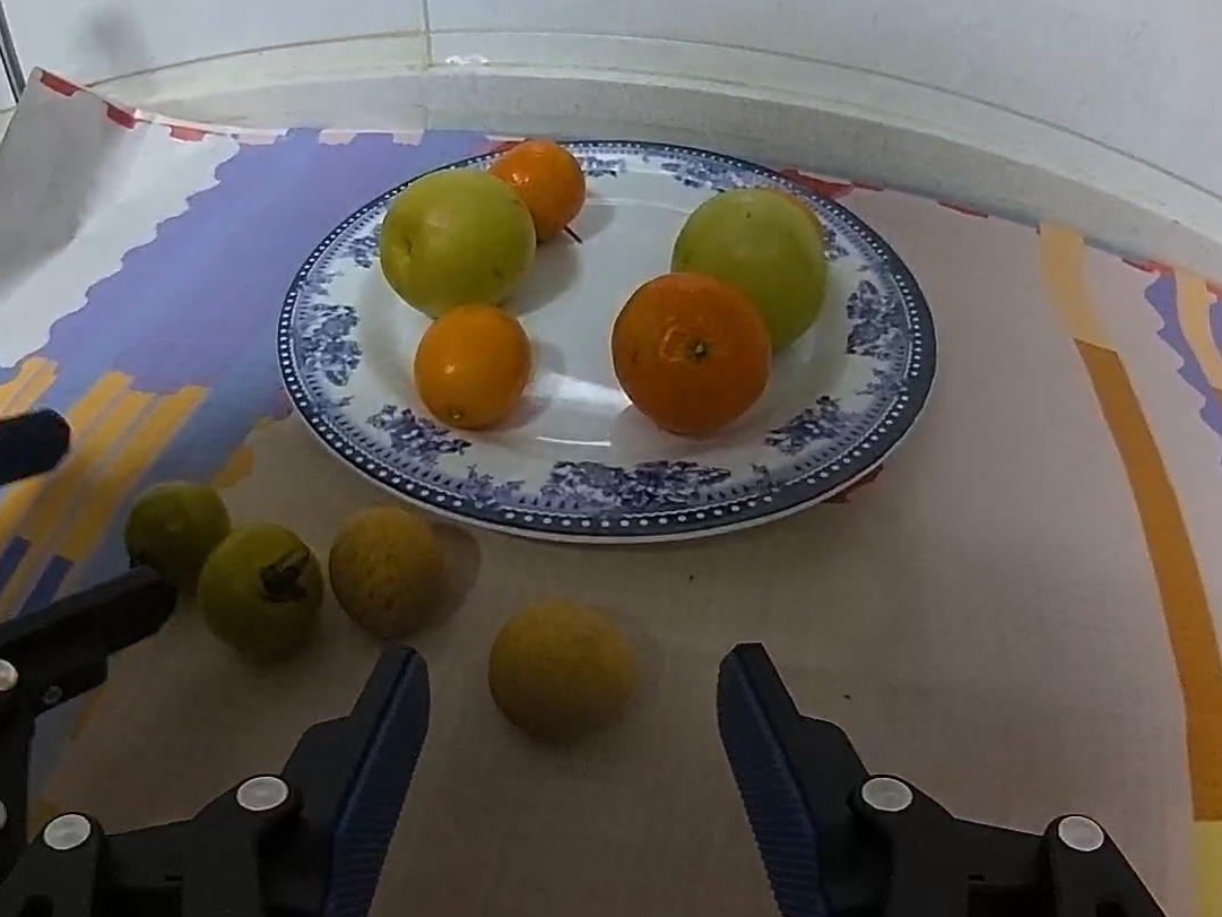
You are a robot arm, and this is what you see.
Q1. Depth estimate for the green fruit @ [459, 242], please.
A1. 7.7 in

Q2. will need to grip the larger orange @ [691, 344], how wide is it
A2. 1.6 in

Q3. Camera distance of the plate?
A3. 6.8 in

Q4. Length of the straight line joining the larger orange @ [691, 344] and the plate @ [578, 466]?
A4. 1.6 in

